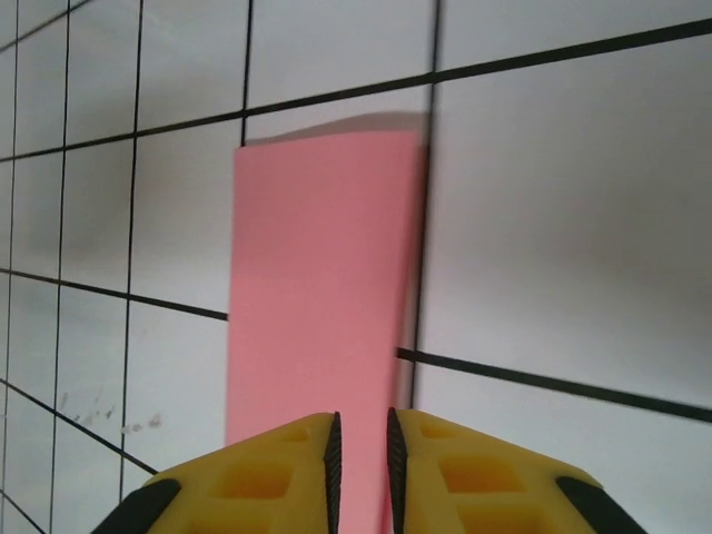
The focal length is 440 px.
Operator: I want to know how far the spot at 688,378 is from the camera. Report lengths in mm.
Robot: It's roughly 114 mm from the lens.
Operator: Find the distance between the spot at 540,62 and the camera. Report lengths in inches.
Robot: I'd say 5.3 in.
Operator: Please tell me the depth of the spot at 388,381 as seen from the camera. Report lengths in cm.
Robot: Estimated at 16.6 cm.
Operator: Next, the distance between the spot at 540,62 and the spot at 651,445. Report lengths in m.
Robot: 0.116 m or so.
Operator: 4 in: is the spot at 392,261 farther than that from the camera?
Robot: Yep
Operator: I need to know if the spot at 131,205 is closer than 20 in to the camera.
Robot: Yep
